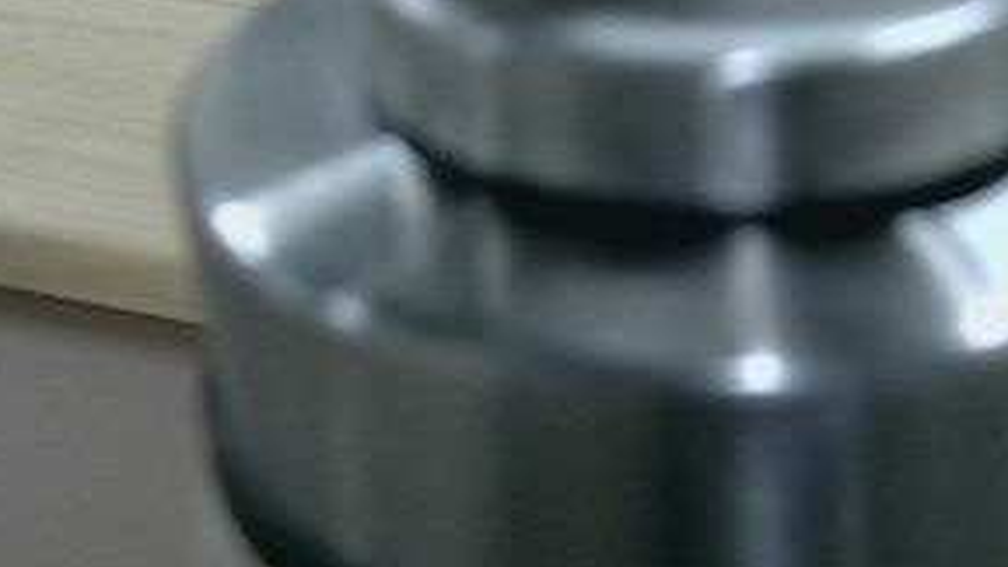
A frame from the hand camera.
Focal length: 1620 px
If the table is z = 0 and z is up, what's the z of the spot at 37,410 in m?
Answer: 0.000
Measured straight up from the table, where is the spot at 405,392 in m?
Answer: 0.067
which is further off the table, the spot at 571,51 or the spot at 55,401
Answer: spot at 571,51
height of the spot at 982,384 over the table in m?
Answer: 0.055
